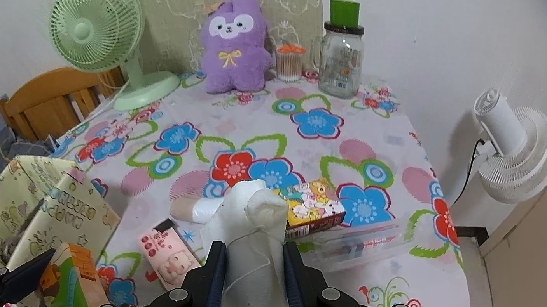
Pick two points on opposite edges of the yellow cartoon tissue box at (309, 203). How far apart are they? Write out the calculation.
Physical size ≈ 5.0 cm
Endpoints: (304, 182), (317, 231)
Apparent size = √((317 − 304)² + (231 − 182)²) = 51 px
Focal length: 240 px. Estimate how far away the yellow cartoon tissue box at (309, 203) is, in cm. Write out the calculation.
Depth = focal length × physical size ÷ apparent size = 240 × 5.0 ÷ 51 = 23.5 cm
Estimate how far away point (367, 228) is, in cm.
19.8
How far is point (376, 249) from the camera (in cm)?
18.8
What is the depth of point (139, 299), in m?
0.193
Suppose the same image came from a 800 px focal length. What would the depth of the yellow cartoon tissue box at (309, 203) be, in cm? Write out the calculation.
Depth = focal length × physical size ÷ apparent size = 800 × 5.0 ÷ 51 = 78.4 cm
